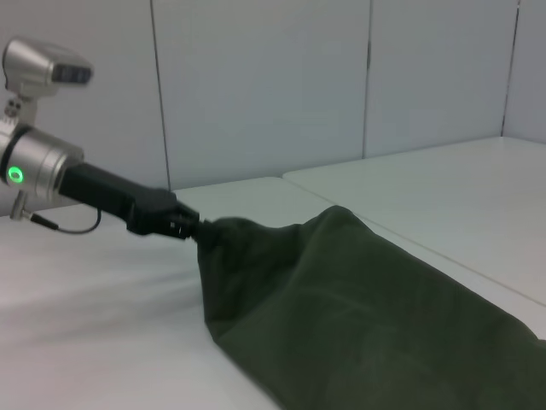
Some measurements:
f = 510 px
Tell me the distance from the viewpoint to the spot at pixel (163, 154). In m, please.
0.800 m
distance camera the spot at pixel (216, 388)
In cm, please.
38.2 cm
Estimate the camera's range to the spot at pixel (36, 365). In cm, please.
41.2 cm
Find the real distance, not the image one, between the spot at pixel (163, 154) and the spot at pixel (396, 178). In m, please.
0.385 m
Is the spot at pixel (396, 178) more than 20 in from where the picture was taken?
Yep
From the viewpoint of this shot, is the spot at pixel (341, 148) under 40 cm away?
Nope
